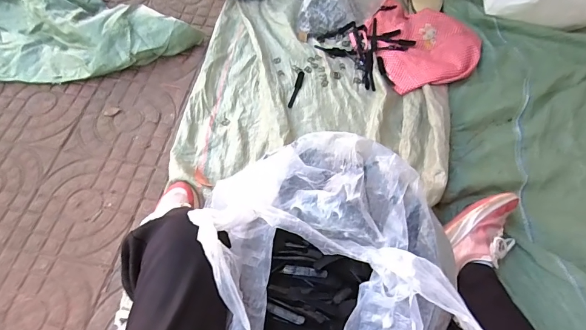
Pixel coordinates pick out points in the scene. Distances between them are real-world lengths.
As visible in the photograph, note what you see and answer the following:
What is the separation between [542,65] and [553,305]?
2.239 feet

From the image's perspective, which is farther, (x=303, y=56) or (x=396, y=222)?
(x=303, y=56)

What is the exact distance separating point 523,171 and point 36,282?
3.678 feet

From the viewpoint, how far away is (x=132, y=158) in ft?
3.097

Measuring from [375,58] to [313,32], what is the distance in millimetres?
207

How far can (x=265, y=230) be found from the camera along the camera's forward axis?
1.499ft

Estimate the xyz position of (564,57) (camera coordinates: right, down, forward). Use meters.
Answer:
(0.843, -0.334, 1.152)

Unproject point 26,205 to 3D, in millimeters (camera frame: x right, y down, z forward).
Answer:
(-629, 96, 883)

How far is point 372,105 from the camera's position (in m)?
1.000

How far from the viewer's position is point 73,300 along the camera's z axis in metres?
0.780

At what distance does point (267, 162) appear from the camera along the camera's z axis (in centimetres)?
47.2

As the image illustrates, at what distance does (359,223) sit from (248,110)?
0.646m

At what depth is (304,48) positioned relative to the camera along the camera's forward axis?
111.9 cm

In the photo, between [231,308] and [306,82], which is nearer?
[231,308]

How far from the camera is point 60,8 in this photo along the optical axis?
1112 millimetres

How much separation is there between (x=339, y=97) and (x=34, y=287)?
0.842m

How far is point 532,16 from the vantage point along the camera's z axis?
1080mm

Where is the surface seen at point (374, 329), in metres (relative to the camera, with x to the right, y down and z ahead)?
(0.093, 0.187, 0.424)

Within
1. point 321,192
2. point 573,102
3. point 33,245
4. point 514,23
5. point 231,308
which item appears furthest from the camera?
point 514,23

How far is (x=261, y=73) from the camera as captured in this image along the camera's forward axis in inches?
42.01

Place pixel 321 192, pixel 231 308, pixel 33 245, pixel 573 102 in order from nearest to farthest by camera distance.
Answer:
pixel 231 308 → pixel 321 192 → pixel 33 245 → pixel 573 102

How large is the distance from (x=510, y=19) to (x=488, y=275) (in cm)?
81.7

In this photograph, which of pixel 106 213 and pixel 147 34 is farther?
pixel 147 34
